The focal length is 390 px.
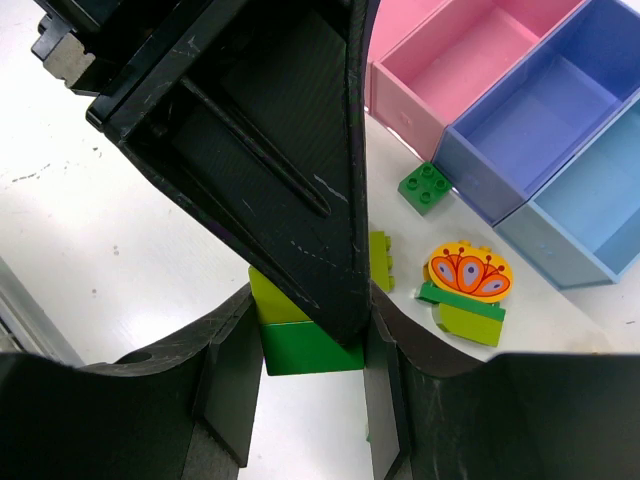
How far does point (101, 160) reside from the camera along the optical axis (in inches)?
14.86

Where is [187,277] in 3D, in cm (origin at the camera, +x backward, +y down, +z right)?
(-34.5, 3.6, -12.5)

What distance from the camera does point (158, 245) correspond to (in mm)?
354

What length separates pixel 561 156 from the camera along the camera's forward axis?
13.23 inches

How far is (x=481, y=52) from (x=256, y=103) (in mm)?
344

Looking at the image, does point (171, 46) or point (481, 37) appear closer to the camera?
point (171, 46)

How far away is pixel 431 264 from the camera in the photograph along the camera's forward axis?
11.82 inches

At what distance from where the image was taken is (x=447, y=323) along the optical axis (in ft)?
0.95

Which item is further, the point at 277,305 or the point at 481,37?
the point at 481,37

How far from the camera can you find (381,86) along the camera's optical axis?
31.0 centimetres

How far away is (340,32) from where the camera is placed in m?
0.09

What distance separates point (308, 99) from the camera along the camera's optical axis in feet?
0.32

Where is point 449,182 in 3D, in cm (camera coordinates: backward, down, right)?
(-34.0, -4.7, 10.5)

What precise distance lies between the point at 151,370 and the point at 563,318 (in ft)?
1.09

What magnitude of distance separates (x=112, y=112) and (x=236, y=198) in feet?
0.11

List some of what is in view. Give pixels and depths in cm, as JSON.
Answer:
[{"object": "green brick", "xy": [295, 352], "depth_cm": 12.3}, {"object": "yellow-green brick", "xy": [268, 301], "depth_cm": 12.1}, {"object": "containers", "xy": [410, 100], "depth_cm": 28.9}]

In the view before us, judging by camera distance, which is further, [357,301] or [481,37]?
[481,37]

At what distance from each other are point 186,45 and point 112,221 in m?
0.33
